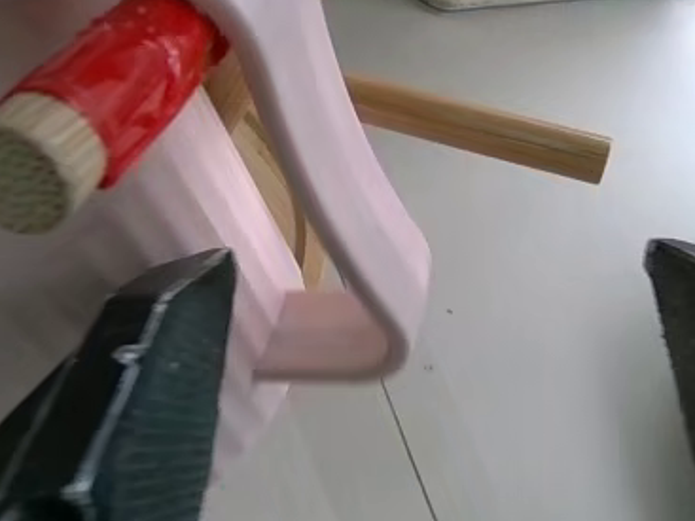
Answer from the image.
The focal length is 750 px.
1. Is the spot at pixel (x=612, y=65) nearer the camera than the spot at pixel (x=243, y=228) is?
nope
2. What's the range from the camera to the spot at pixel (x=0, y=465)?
2.5 inches
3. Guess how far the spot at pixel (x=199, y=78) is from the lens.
2.8 inches
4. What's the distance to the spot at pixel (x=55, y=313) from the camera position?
4.0 inches
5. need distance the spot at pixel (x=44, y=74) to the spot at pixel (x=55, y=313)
1.9 inches
